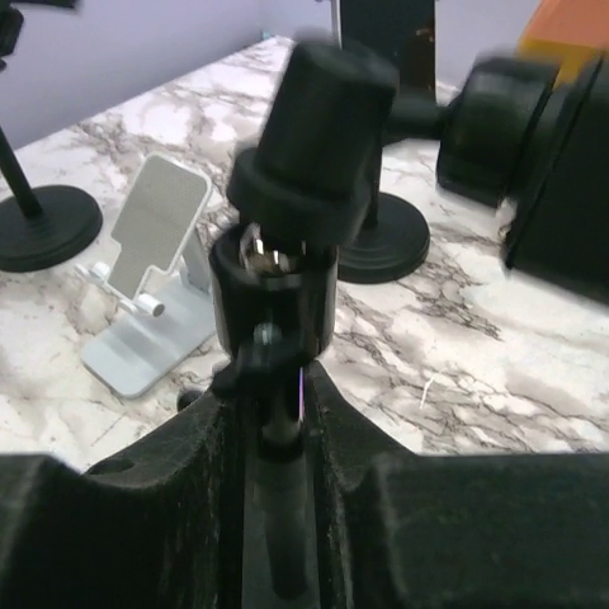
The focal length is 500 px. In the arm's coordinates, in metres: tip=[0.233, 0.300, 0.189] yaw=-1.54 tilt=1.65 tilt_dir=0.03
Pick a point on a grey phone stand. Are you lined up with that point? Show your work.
Grey phone stand: pixel (164, 193)
Spot straight below the gripper: (300, 564)
Offset right in the picture ≈ -0.081 m
Offset up in the picture ≈ 0.187 m
Picture right, in the arm's axes = (cos(yaw), sin(yaw)) = (cos(-1.54), sin(-1.54)) = (0.031, -1.000)
Picture up, in the arm's axes = (-sin(yaw), cos(yaw)) = (1.000, 0.031)
Move = offset right × picture right + offset up × picture up = -0.081 × (0.031, -1.000) + 0.187 × (1.000, 0.031) = (0.184, 0.087) m
New position = tip + move = (0.233, 0.300) + (0.184, 0.087) = (0.417, 0.387) m
Length of the move = √(0.184² + 0.087²) = 0.204 m
Lined up (within 0.02 m)? 0.204 ≥ 0.02, so no
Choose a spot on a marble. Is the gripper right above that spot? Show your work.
Marble: pixel (466, 358)
Spot straight below the gripper: (300, 564)
Offset right in the picture ≈ 0.121 m
Offset up in the picture ≈ 0.135 m
Picture right, in the arm's axes = (cos(yaw), sin(yaw)) = (cos(-1.54), sin(-1.54)) = (0.031, -1.000)
Picture up, in the arm's axes = (-sin(yaw), cos(yaw)) = (1.000, 0.031)
Move = offset right × picture right + offset up × picture up = 0.121 × (0.031, -1.000) + 0.135 × (1.000, 0.031) = (0.139, -0.117) m
New position = tip + move = (0.233, 0.300) + (0.139, -0.117) = (0.372, 0.183) m
Length of the move = √(0.139² + (-0.117)²) = 0.182 m
Lined up (within 0.02 m)? 0.182 ≥ 0.02, so no
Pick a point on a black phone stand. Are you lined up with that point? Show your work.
Black phone stand: pixel (43, 225)
Spot straight below the gripper: (300, 564)
Offset right in the picture ≈ -0.230 m
Offset up in the picture ≈ 0.282 m
Picture right, in the arm's axes = (cos(yaw), sin(yaw)) = (cos(-1.54), sin(-1.54)) = (0.031, -1.000)
Picture up, in the arm's axes = (-sin(yaw), cos(yaw)) = (1.000, 0.031)
Move = offset right × picture right + offset up × picture up = -0.230 × (0.031, -1.000) + 0.282 × (1.000, 0.031) = (0.275, 0.239) m
New position = tip + move = (0.233, 0.300) + (0.275, 0.239) = (0.508, 0.539) m
Length of the move = √(0.275² + 0.239²) = 0.364 m
Lined up (within 0.02 m)? 0.364 ≥ 0.02, so no
